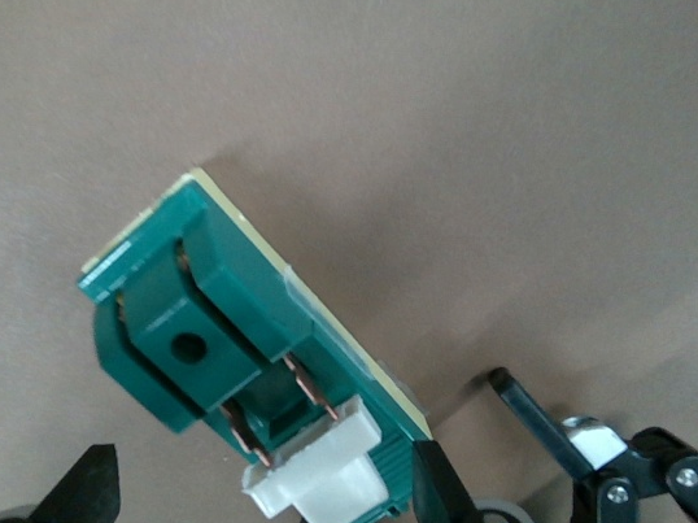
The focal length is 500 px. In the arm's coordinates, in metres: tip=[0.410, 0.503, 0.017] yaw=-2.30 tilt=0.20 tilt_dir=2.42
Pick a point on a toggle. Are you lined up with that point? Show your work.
Toggle: at (322, 474)
Going straight down, the gripper lands at: (265, 450)
Gap right in the image: about 0.017 m
Gap up in the image: about 0.014 m (measured in the arm's xy plane; from this camera angle, the point appears below the landing spot)
Image right, in the arm's axes = (cos(yaw), sin(yaw)) = (cos(-2.30), sin(-2.30)) = (-0.666, -0.746)
Image up, in the arm's axes = (-sin(yaw), cos(yaw)) = (0.746, -0.666)
Move = gap right * image right + gap up * image up = 0.017 * (-0.666, -0.746) + 0.014 * (0.746, -0.666) = (-0.001, -0.022) m
Goal = tip + move = (0.410, 0.503) + (-0.001, -0.022) = (0.409, 0.481) m
Distance to move = sqrt((-0.001)^2 + (-0.022)^2) = 0.022 m
Lined up (within 0.02 m)? 0.022 >= 0.02, so no
